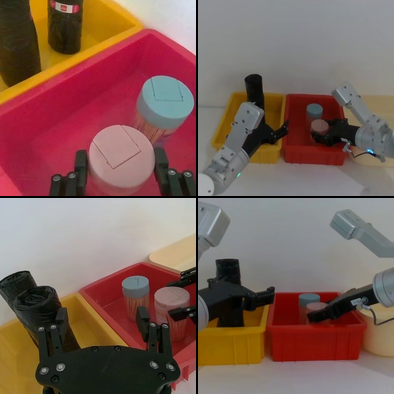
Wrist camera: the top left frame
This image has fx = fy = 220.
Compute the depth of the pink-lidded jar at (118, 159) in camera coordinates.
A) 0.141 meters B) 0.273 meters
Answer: A)
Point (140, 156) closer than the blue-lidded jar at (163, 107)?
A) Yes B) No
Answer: A)
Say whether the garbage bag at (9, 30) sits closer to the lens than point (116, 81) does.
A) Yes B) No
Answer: A)
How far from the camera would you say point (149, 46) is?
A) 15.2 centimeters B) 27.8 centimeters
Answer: B)
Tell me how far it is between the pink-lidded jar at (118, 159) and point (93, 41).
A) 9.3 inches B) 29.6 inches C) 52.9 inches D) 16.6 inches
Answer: A)
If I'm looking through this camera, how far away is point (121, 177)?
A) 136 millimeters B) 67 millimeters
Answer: A)
